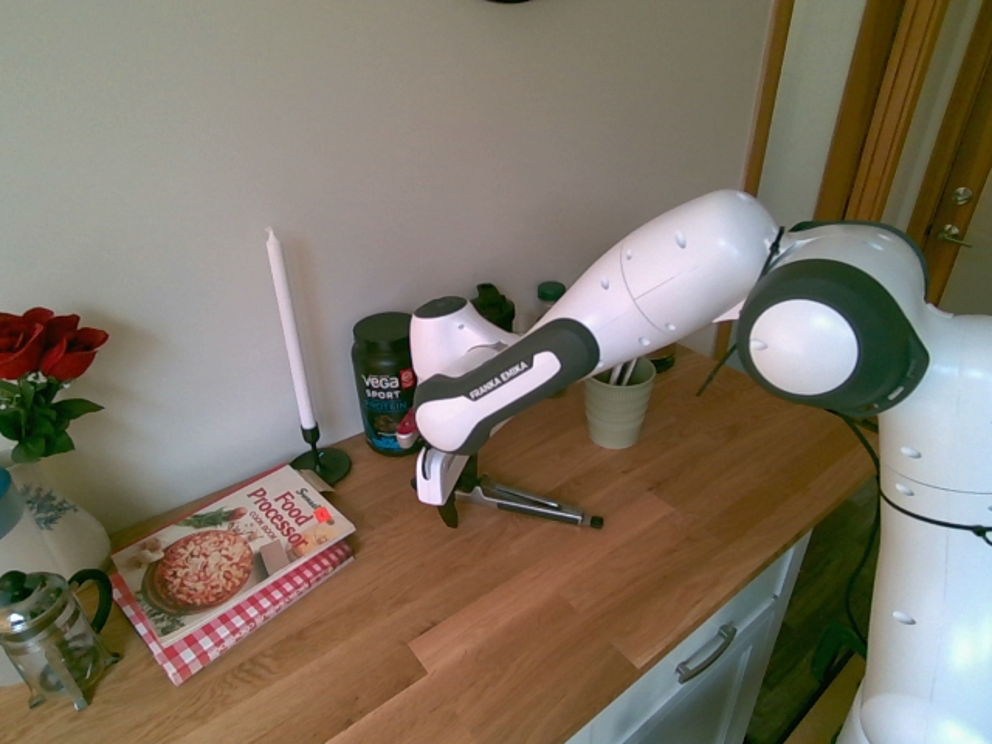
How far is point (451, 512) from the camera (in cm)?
89.4
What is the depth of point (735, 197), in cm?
49.8
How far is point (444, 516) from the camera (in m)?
0.91
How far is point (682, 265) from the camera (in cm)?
50.8
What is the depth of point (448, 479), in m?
0.84
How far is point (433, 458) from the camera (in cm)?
80.2
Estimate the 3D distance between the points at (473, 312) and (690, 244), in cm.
32.5
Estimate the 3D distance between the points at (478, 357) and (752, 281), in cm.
32.5
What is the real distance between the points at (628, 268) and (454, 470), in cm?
42.2
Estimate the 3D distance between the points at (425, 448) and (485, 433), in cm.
15.1
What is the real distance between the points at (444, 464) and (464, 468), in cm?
16.7
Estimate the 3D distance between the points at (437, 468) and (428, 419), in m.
0.14
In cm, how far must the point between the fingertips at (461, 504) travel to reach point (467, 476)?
4.6
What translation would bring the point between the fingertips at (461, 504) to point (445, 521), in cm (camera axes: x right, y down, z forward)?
-2.1, 1.6, -4.3
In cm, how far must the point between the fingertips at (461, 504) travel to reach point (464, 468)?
5.5
